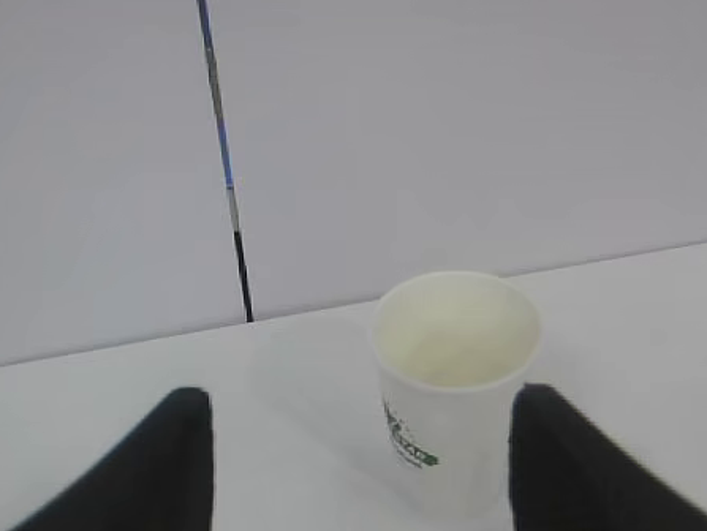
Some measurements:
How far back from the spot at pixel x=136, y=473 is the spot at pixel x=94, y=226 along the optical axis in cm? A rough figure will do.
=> 40 centimetres
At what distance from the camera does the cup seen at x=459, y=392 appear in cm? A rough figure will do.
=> 35 centimetres
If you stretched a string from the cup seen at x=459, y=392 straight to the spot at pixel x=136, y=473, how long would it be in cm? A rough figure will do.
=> 27 centimetres
